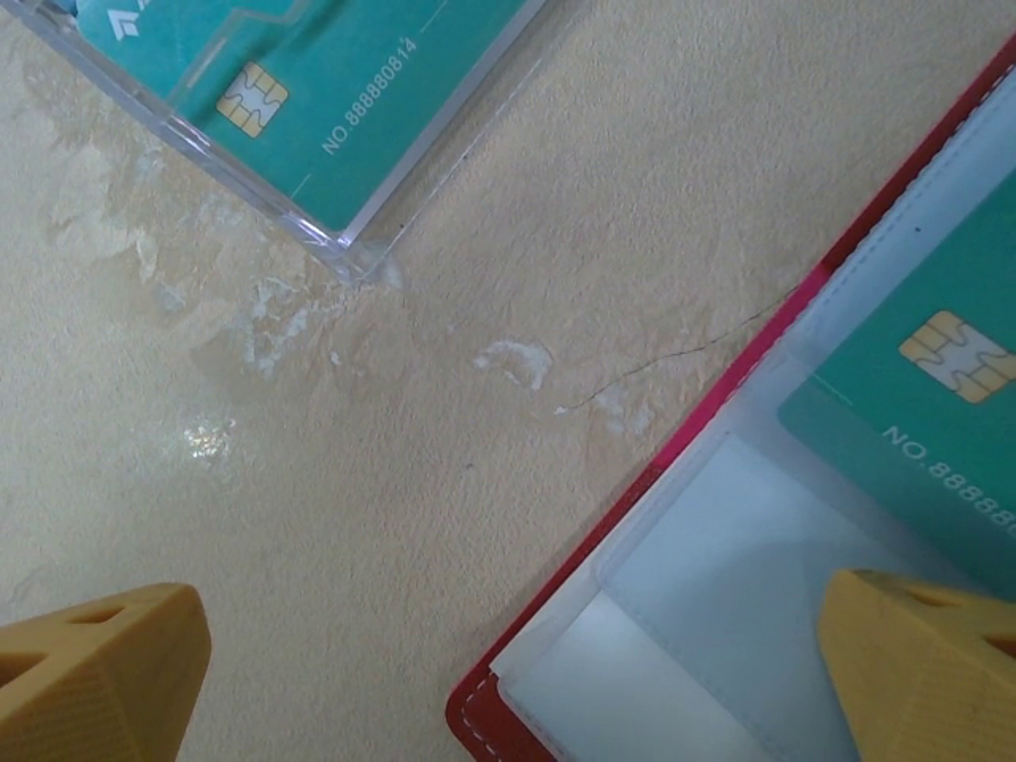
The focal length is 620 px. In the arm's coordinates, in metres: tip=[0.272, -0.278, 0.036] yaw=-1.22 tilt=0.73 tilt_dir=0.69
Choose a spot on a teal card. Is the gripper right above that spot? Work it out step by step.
Teal card: at (908, 408)
Going straight down, the gripper lands at: (536, 589)
Gap right in the picture: about 0.058 m
Gap up in the picture: about 0.028 m
Picture right, in the arm's axes = (cos(yaw), sin(yaw)) = (cos(-1.22), sin(-1.22)) = (0.344, -0.939)
Picture up, in the arm's axes = (-sin(yaw), cos(yaw)) = (0.939, 0.344)
Move = gap right * picture right + gap up * picture up = 0.058 * (0.344, -0.939) + 0.028 * (0.939, 0.344) = (0.046, -0.045) m
Goal = tip + move = (0.272, -0.278) + (0.046, -0.045) = (0.318, -0.323) m
Length of the move = sqrt(0.046^2 + (-0.045)^2) = 0.064 m
Lined up (within 0.02 m)? 0.064 >= 0.02, so no
